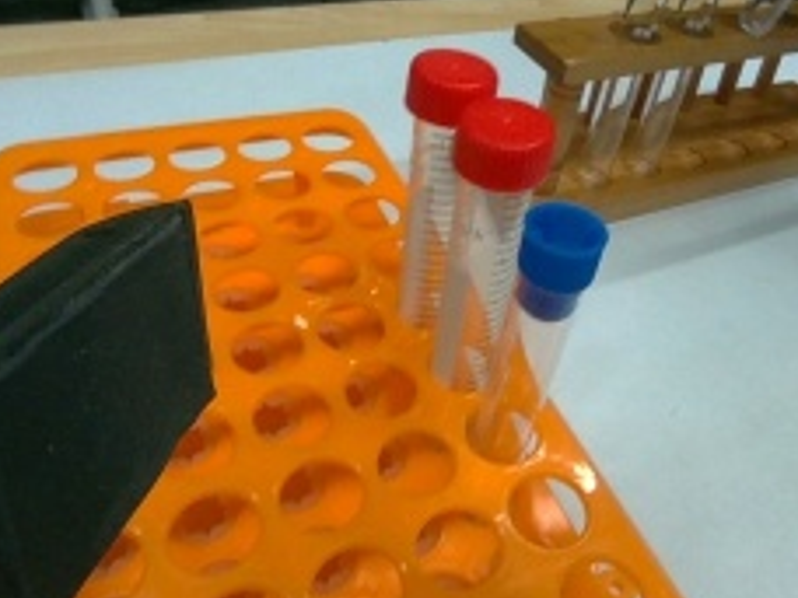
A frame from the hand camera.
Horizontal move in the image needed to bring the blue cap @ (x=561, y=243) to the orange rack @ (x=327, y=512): left.
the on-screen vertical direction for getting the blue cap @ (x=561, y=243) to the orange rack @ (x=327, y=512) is down
